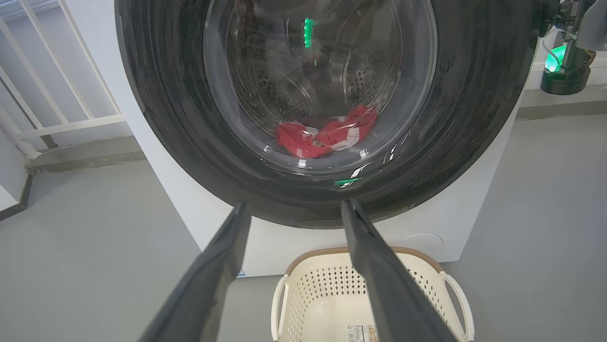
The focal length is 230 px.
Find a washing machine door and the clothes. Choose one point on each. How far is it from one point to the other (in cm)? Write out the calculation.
Washing machine door: at (474, 118), depth: about 27.7 cm
Clothes: at (327, 135), depth: about 41.2 cm
Difference across the image: about 16.5 cm
Depth difference = 41.2 - 27.7 = 13.5 cm
Distance = sqrt(difference across the image^2 + depth difference^2) = sqrt(16.5^2 + 13.5^2) = 21.3 cm
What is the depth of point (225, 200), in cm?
35.8
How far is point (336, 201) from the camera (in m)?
0.36
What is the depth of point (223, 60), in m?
0.32
